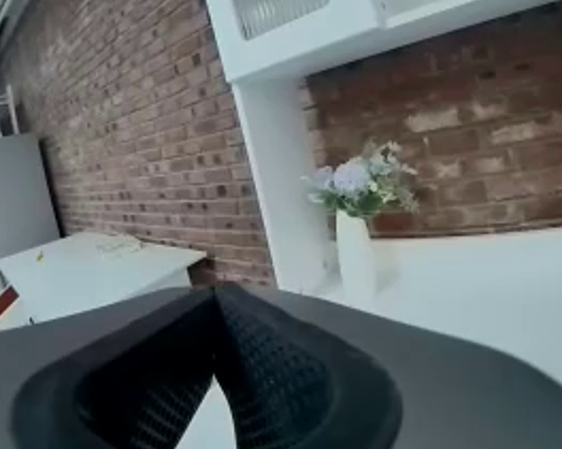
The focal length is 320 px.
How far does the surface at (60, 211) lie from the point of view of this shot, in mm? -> Roughly 2066 millimetres from the viewpoint.
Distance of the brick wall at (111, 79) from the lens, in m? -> I'd say 1.227 metres.
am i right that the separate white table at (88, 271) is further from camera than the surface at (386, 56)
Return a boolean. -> true
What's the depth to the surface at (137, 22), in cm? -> I'd estimate 101.6 centimetres.
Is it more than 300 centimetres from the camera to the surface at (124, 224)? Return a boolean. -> false
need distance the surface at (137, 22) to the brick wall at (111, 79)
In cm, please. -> My estimate is 33.4 centimetres.
